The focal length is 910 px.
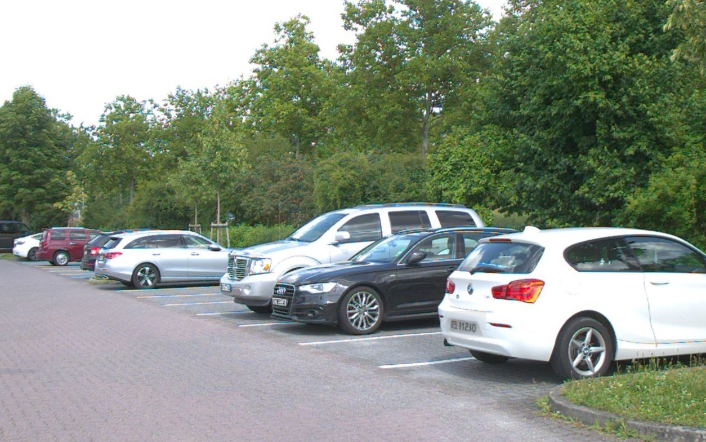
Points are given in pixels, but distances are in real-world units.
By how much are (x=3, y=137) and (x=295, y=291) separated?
161 ft

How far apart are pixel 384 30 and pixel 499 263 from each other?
34.2 m

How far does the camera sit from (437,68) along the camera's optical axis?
41062 millimetres

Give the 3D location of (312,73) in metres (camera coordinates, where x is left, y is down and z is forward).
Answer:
(2.42, -8.43, 54.71)

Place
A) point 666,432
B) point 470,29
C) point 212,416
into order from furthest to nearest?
point 470,29 → point 212,416 → point 666,432

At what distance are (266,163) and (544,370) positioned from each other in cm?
3125

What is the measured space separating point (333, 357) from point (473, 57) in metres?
34.4

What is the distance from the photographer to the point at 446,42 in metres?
44.9

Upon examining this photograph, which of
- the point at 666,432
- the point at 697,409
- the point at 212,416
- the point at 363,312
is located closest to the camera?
the point at 666,432

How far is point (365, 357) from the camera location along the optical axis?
35.8 ft

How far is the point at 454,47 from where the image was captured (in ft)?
142

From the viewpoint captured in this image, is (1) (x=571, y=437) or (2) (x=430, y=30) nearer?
(1) (x=571, y=437)

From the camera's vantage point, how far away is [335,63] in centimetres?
4791

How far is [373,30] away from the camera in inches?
1659

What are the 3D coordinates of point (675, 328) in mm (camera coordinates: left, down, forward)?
(-3235, 1026, 9128)

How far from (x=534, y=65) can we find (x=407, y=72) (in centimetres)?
2025

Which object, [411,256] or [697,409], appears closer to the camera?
[697,409]

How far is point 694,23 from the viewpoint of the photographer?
8.84m

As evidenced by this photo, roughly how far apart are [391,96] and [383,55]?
3914 mm

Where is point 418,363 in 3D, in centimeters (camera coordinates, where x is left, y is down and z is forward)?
(-74, 153, 1029)

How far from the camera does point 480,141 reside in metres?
22.8

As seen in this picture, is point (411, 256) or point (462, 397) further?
point (411, 256)

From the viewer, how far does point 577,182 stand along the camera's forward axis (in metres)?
21.5
